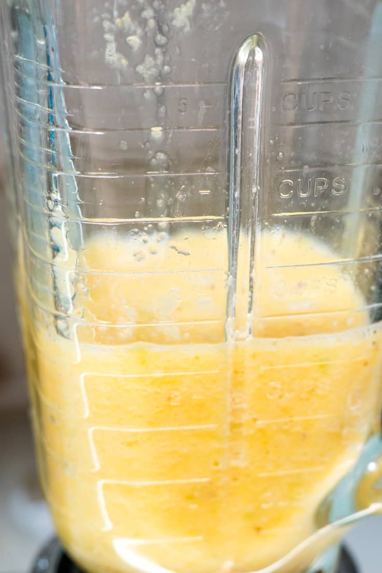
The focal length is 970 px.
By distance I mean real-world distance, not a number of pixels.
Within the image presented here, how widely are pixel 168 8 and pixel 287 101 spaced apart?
0.15 ft

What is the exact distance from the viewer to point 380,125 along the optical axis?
315 mm

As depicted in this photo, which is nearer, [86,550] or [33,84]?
[33,84]

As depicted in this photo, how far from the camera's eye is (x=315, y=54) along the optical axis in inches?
12.4

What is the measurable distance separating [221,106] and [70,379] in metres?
0.11

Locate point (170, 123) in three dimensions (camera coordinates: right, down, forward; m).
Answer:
(-0.01, -0.05, 0.31)

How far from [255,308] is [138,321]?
4 centimetres

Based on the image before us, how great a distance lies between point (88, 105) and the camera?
12.3 inches

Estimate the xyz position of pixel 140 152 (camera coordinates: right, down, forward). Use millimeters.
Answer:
(-16, -43, 315)

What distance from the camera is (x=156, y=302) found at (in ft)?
1.07

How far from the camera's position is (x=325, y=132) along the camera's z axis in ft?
1.03

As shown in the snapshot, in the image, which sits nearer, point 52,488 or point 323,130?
point 323,130

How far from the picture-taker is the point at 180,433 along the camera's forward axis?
343mm

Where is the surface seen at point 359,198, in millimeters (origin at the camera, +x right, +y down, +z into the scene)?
(57, -30, 327)

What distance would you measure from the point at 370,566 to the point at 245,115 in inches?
16.4

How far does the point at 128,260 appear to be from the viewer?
1.08 feet

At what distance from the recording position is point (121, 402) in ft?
1.12

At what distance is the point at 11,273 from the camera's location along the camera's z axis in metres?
0.74

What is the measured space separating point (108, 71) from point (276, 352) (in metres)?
0.11

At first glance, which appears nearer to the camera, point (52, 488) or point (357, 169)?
point (357, 169)

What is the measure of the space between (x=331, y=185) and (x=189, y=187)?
5cm
